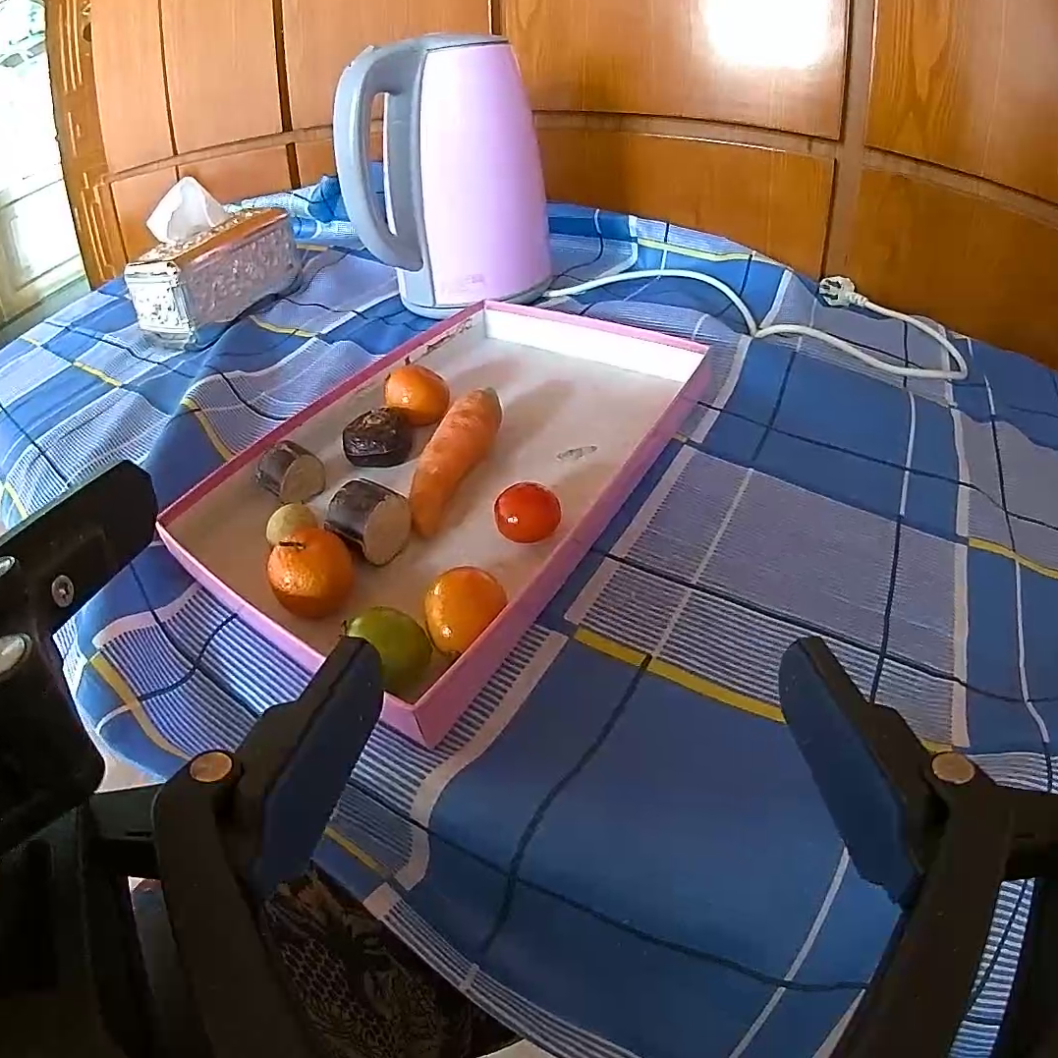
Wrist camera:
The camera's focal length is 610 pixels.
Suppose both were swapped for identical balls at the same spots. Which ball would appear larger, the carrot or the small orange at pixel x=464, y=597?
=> the small orange
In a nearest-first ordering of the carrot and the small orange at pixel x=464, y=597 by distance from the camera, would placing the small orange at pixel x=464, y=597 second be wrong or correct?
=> wrong
